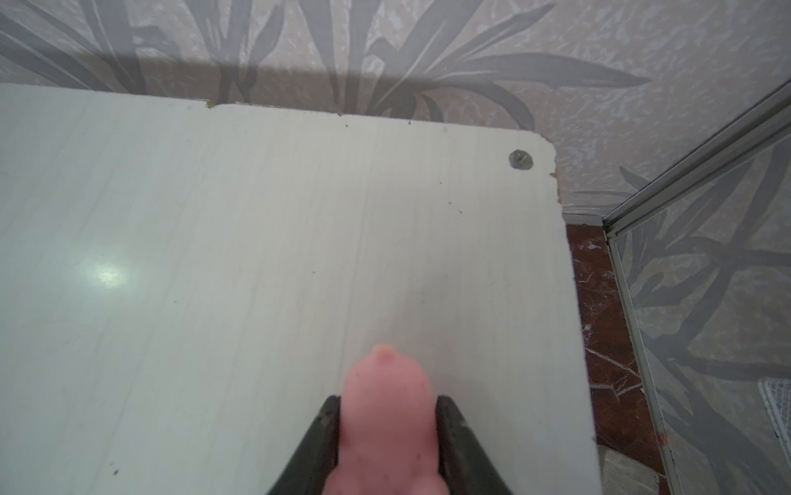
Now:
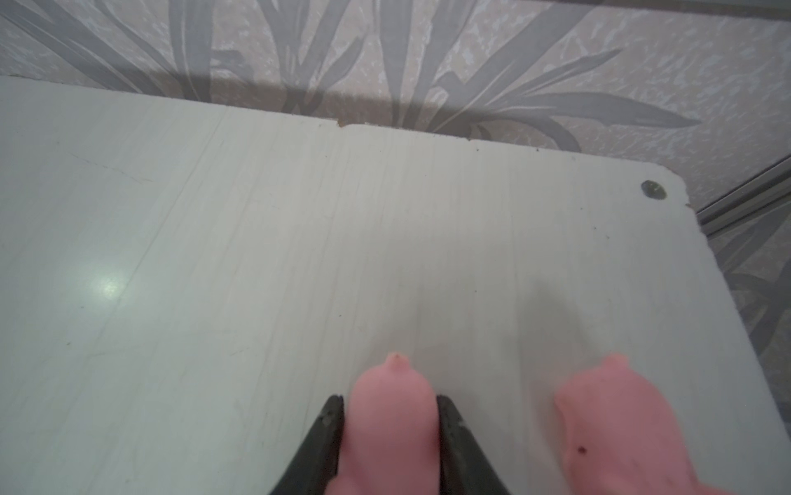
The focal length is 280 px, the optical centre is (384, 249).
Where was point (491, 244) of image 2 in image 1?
[341, 225]
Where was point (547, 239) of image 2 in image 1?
[399, 216]
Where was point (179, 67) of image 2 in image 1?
[103, 47]
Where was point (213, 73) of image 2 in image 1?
[139, 52]
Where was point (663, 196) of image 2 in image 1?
[529, 166]
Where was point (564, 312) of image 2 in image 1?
[398, 289]
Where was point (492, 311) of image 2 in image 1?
[327, 291]
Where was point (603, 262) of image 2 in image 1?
[451, 238]
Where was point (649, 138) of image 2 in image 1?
[600, 99]
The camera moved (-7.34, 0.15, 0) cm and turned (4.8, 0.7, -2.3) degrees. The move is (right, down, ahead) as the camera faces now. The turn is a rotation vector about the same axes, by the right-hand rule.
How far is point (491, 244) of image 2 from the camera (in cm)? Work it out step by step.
Same point in image 1: (341, 225)
Lens distortion: small
Corrected for the turn = (341, 225) rotated by (-4.8, -0.7, 2.3) degrees = (338, 247)
Shift in x = 338 - 491 = -153 px
Pixels from centre = 338 - 384 = -46 px
Depth = (focal length * move right - pixels from centre * move ahead) / shift = (280 * (-7.34) - (-46) * 0) / (-153) = (-2055.2 - 0) / (-153) = -2055.2 / (-153) = 13.4 cm
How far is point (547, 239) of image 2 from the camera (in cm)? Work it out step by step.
Same point in image 1: (399, 216)
Lens distortion: small
Corrected for the turn = (399, 216) rotated by (-4.8, -0.7, 2.3) degrees = (396, 240)
Shift in x = 396 - 547 = -151 px
Pixels from centre = 396 - 384 = 12 px
Depth = (focal length * move right - pixels from centre * move ahead) / shift = (280 * (-7.34) - 12 * 0) / (-151) = (-2055.2 - 0) / (-151) = -2055.2 / (-151) = 13.6 cm
